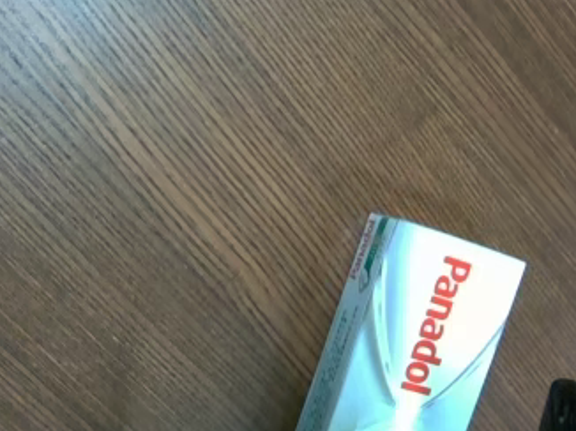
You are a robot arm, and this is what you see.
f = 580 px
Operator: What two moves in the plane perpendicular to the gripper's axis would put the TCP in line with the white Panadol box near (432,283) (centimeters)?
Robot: 5.4 centimeters right; 3.4 centimeters down
